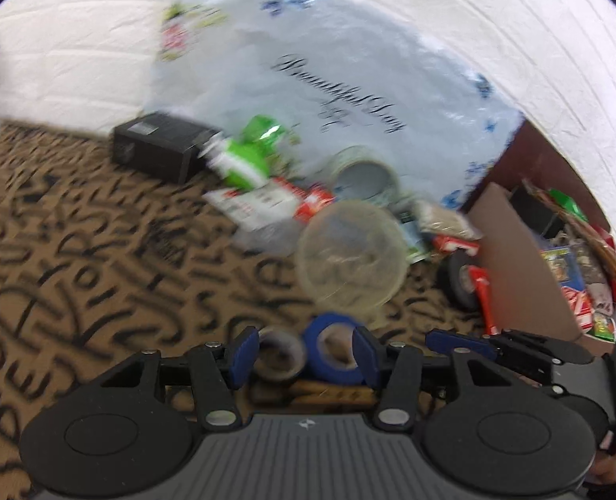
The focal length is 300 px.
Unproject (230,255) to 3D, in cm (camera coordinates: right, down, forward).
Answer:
(-6.4, 0.5, 23.9)

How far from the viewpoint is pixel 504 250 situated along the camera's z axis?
1.033 ft

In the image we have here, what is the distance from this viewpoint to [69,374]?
0.390 ft

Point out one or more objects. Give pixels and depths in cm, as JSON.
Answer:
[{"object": "funnel", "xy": [350, 254], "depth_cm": 23.7}]

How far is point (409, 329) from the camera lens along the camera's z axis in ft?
0.840

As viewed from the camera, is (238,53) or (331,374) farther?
(238,53)

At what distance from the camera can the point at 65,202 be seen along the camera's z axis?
0.202 m

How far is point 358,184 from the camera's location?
0.366 metres

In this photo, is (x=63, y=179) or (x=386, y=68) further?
(x=386, y=68)

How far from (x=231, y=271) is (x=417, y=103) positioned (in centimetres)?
28.8

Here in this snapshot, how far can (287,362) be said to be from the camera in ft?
0.596

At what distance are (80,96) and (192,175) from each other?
24.3cm

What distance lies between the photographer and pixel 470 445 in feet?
0.144

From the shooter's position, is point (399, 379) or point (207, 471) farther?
point (399, 379)

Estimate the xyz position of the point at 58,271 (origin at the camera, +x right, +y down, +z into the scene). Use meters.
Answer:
(-0.183, 0.014, 0.158)

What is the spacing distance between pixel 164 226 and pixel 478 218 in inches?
15.76

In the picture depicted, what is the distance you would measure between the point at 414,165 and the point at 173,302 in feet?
1.090

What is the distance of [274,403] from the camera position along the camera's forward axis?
165mm
